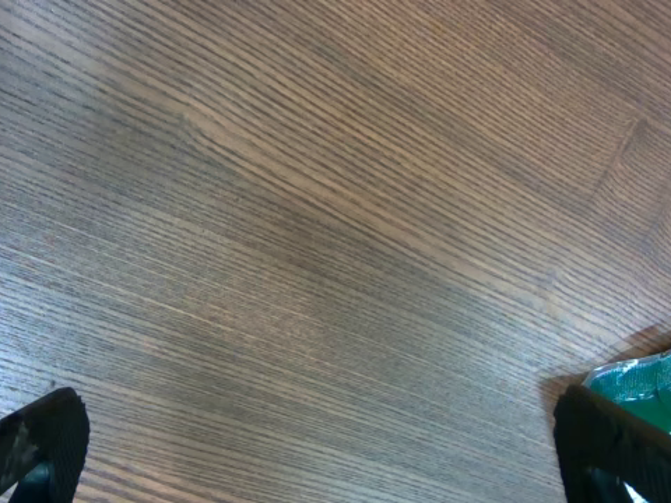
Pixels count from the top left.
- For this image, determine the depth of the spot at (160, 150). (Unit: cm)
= 15.9
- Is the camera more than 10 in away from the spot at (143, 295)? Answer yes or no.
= no
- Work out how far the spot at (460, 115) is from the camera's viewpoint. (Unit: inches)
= 7.1
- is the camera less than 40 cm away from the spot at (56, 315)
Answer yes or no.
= yes
